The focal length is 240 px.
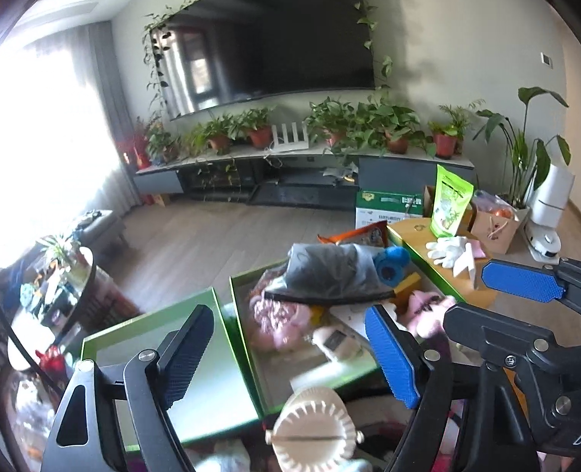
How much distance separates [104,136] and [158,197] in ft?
3.11

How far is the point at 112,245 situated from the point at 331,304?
2076 mm

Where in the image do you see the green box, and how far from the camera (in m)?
(242, 326), 0.277 m

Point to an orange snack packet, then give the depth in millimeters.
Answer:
(354, 236), 333 millimeters

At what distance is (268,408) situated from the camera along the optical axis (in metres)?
0.18

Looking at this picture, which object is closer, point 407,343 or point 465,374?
point 465,374

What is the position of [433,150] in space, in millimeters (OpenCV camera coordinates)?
(766, -466, 1043)

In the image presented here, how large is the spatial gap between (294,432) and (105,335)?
1.072 ft

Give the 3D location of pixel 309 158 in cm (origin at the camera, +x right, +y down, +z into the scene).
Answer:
(13.0, -54.6, 160.2)

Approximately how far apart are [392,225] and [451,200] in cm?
20.1

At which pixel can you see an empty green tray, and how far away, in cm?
(152,326), 30.4 cm

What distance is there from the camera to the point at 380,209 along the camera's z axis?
1074 millimetres

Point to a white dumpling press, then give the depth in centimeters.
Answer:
[311,430], 16.0 centimeters

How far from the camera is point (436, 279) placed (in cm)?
28.4

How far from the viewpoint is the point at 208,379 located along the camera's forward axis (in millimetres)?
265

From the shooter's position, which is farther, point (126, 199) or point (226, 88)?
point (126, 199)

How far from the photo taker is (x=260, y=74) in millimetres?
1252

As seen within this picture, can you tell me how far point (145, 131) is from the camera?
1688 millimetres

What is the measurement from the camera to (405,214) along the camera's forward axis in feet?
3.39

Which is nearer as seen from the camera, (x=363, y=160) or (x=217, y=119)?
(x=363, y=160)

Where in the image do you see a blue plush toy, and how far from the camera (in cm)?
[391,266], 30.4 cm

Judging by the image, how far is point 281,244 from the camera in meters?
1.33

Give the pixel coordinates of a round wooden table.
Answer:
(415,227)
